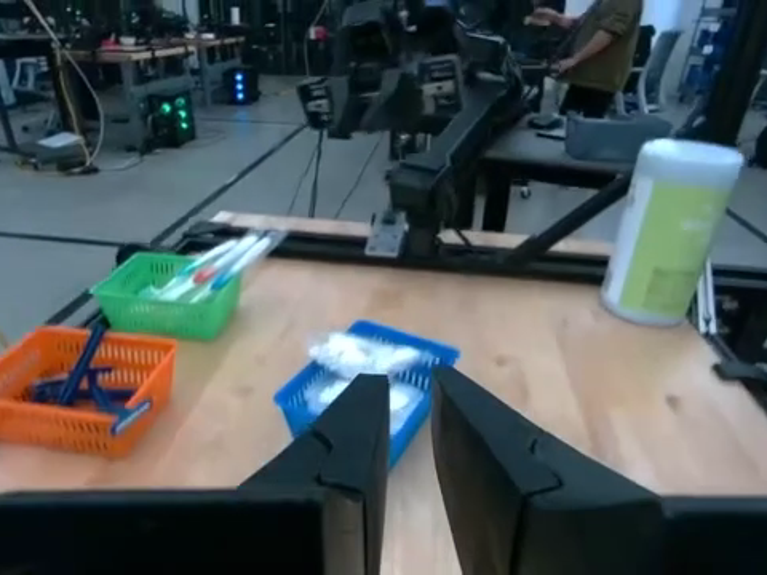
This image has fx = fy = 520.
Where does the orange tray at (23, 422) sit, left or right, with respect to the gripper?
Hmm, left.
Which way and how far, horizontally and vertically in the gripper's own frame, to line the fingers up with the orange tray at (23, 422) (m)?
You'd move 0.287 metres to the left and 0.189 metres down.
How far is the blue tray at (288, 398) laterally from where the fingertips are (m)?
Around 0.071 metres to the left.
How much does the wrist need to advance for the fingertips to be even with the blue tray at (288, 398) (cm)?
Approx. 28.5 centimetres.
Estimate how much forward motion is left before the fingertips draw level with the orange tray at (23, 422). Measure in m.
0.263 metres or so.
